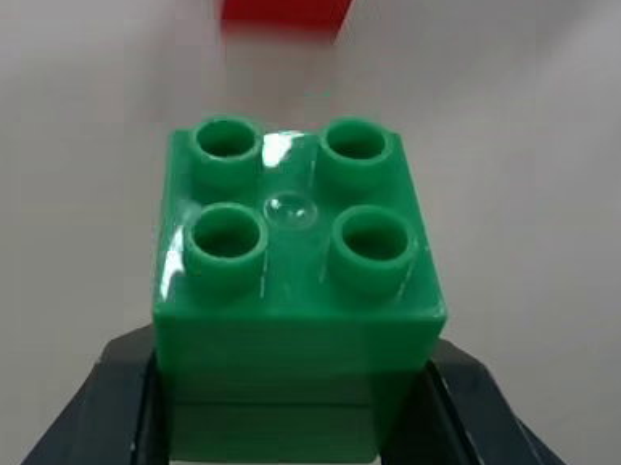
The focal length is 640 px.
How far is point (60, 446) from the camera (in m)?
0.07
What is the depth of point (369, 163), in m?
0.08
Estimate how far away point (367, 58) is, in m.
0.17
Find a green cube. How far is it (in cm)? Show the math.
Pixel: (300, 306)
Endpoints: (155, 289), (440, 289)
Span in the image = 440 - 155 = 285 px
Actual span: about 3.3 cm
Depth = focal length * actual span / span in the image = 640 * 3.3 / 285 = 7.4 cm
